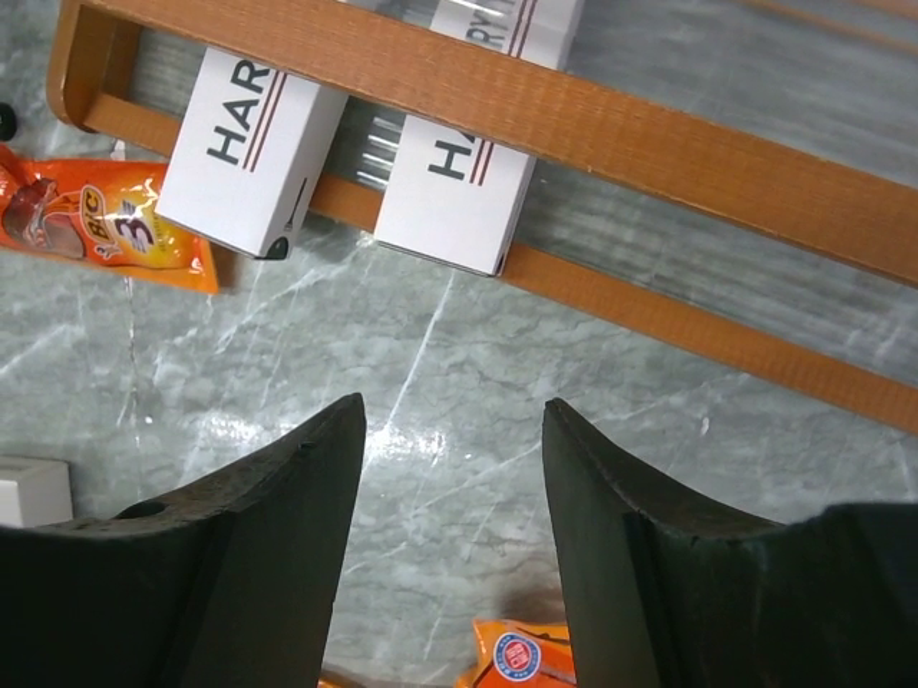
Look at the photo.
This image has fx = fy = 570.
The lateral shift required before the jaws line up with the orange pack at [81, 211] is 208mm to the left.
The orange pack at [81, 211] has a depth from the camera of 304mm.
